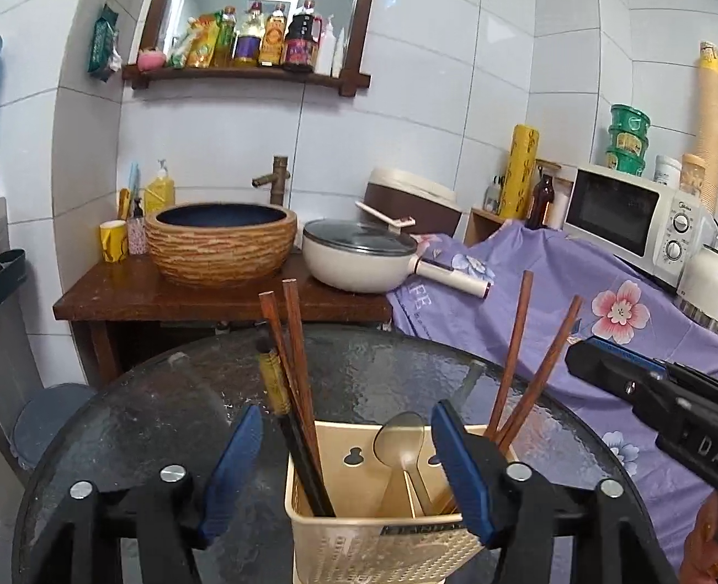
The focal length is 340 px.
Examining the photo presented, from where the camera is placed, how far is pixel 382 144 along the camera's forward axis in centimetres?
108.2

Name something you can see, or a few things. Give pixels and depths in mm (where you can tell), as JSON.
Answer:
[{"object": "glass table", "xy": [139, 422]}, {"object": "spoon", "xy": [398, 438], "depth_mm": 189}, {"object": "cream basket", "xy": [376, 554], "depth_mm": 157}]

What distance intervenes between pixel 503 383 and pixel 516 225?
974 millimetres

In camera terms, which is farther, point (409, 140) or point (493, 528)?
point (409, 140)

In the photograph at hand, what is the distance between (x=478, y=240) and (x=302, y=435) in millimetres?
1248

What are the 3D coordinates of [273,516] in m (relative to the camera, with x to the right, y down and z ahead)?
(-0.082, 0.215, 0.268)

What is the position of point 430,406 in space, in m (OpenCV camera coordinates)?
(0.106, 0.165, 0.468)

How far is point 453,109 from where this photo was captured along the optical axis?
42.90 inches

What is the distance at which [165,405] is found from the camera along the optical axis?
0.376 meters

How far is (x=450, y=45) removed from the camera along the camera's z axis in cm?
97.7

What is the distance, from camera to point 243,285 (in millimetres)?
734

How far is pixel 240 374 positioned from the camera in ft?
1.542

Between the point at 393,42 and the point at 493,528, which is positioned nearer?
the point at 493,528

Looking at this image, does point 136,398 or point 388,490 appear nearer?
point 388,490

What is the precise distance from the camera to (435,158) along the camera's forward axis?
3.778 feet

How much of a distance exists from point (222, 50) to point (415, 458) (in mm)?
1071

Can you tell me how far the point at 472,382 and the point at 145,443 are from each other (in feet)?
1.631

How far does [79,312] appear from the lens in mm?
552
